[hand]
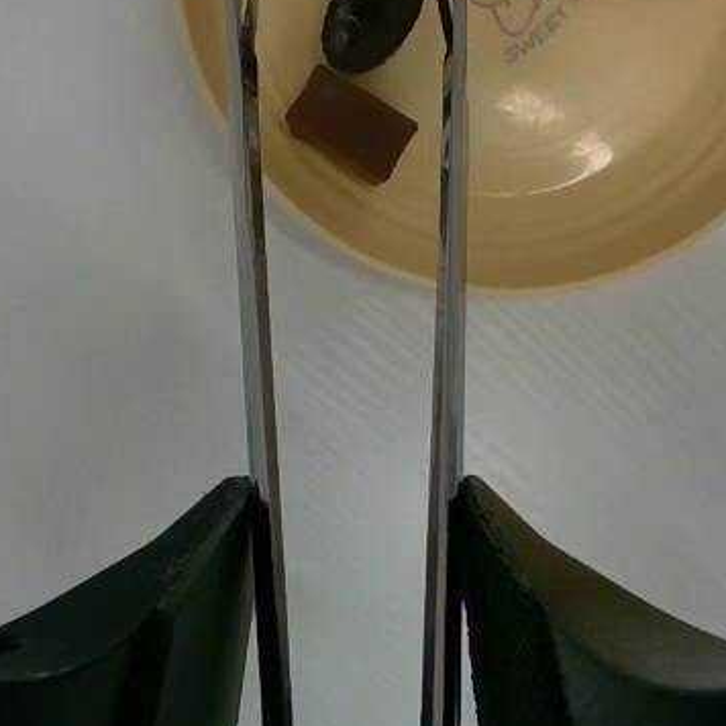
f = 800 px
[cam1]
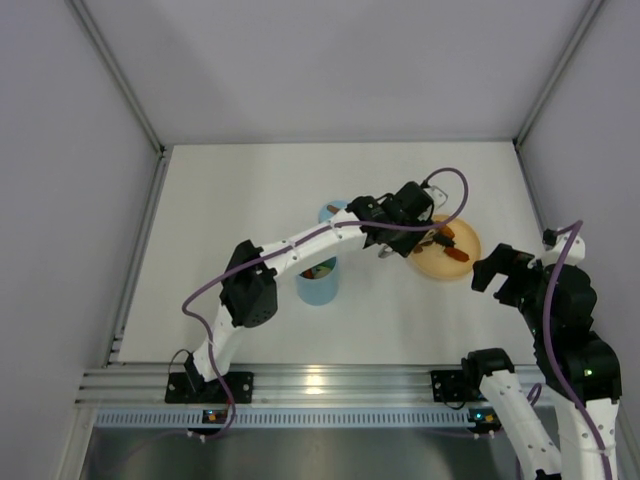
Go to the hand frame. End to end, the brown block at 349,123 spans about 36 millimeters.
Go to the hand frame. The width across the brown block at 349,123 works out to 24 millimeters.
